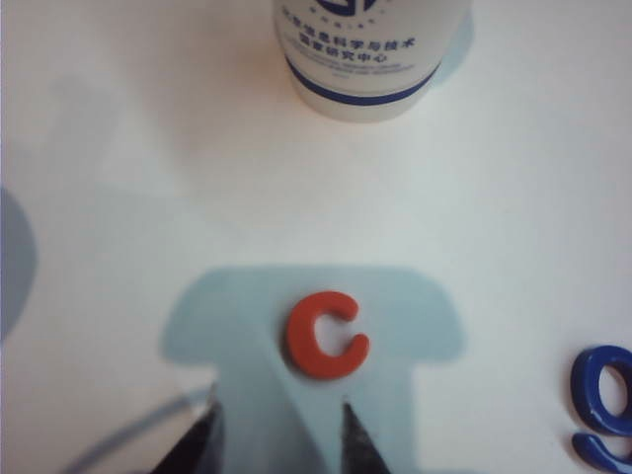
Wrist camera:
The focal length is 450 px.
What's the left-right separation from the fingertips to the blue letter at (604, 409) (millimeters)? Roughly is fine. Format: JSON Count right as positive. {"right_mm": 82}
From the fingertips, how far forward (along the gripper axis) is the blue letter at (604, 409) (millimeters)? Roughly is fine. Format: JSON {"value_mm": 16}
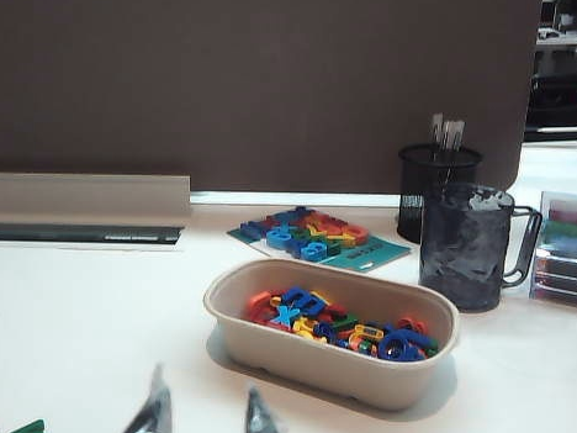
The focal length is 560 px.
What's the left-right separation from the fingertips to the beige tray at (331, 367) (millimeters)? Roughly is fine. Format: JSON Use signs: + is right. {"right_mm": 54}
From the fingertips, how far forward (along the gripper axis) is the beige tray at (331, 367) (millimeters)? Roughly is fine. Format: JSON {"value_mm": 196}
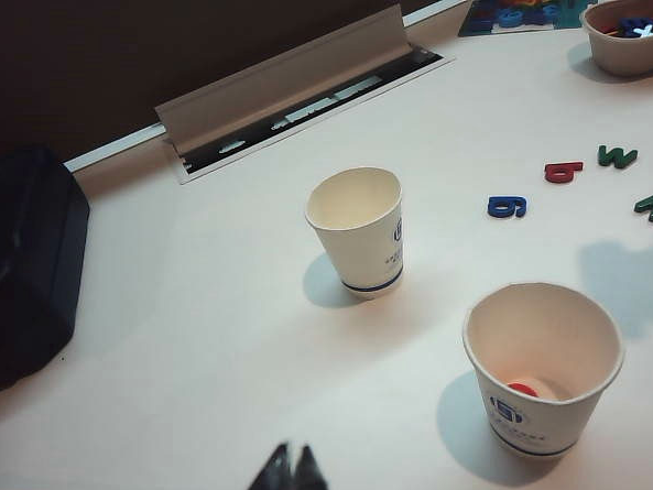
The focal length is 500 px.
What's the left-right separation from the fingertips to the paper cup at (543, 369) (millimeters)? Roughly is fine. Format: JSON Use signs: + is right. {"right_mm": 130}
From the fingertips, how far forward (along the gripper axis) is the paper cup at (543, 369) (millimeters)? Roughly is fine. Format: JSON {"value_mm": 173}
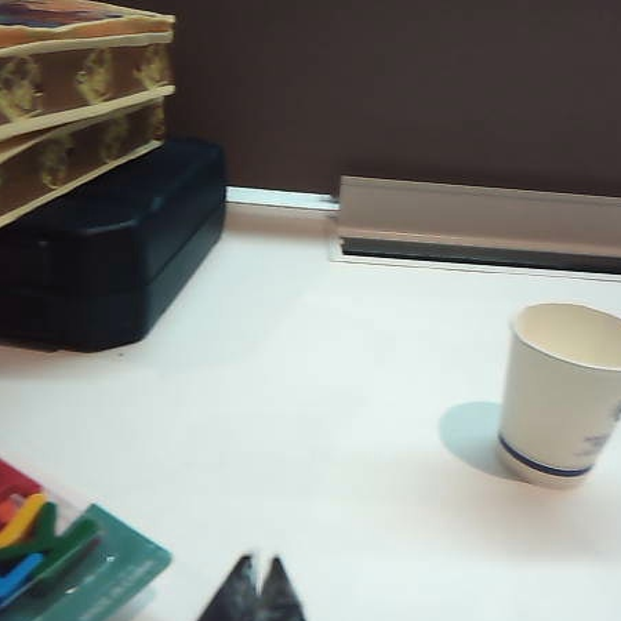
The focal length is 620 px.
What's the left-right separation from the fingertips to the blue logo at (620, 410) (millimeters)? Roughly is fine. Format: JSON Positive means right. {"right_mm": 160}
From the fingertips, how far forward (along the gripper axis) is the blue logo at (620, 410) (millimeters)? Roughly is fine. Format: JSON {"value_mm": 197}
